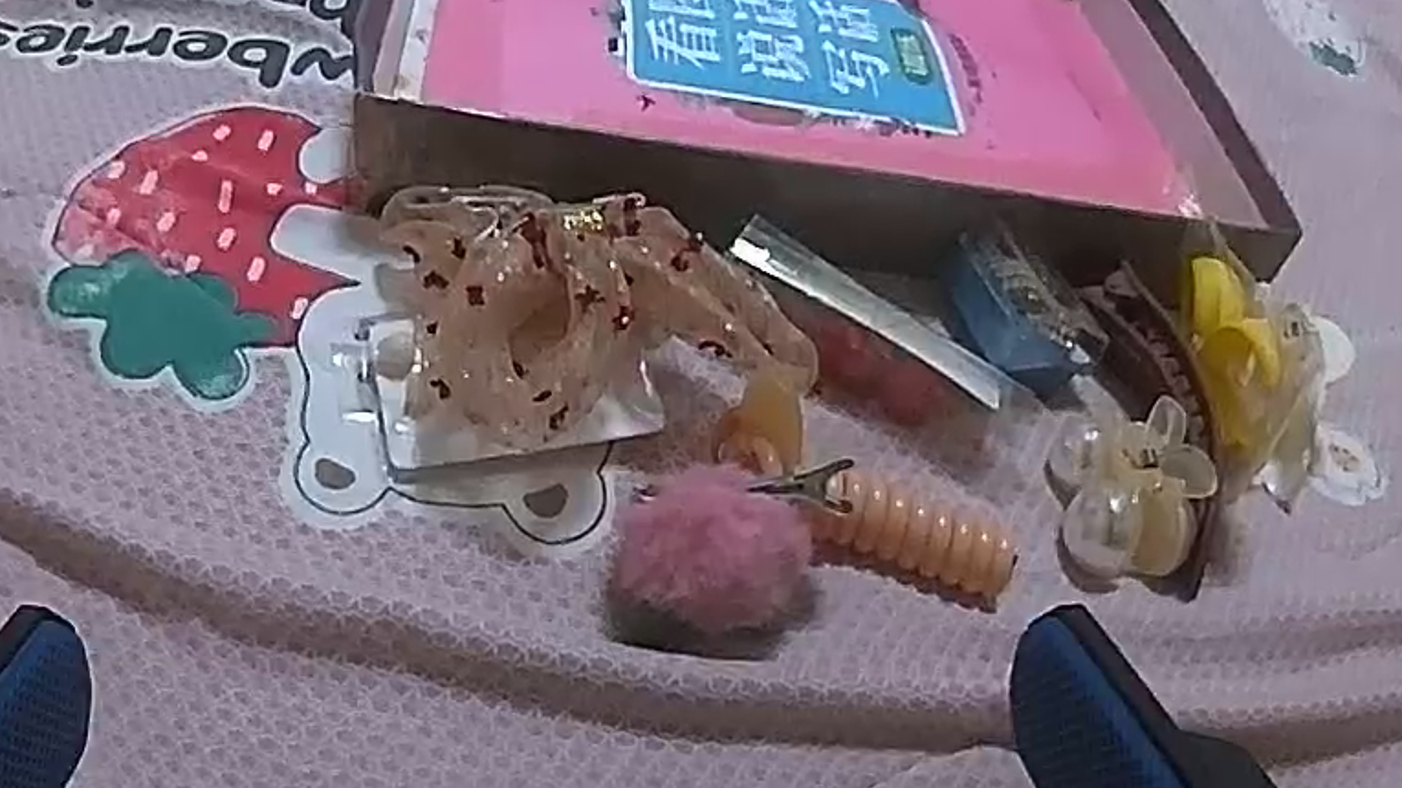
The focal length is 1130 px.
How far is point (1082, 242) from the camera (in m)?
0.309
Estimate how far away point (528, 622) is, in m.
0.229
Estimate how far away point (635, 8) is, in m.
0.399
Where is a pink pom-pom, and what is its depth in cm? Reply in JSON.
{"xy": [711, 556], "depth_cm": 21.6}
